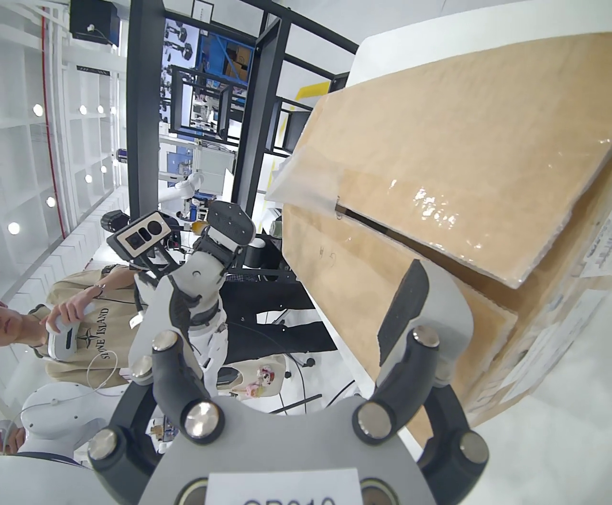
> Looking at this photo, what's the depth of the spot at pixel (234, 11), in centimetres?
Roughly 276.4 cm from the viewpoint.
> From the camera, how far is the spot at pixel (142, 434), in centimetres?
It's 6.8 cm away.
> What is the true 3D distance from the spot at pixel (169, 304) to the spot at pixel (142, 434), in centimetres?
Looks like 4.3 cm.
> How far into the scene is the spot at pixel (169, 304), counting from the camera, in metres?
About 0.094 m.
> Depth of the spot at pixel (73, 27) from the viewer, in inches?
It's roughly 98.0 in from the lens.
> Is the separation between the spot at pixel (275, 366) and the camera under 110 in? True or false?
True
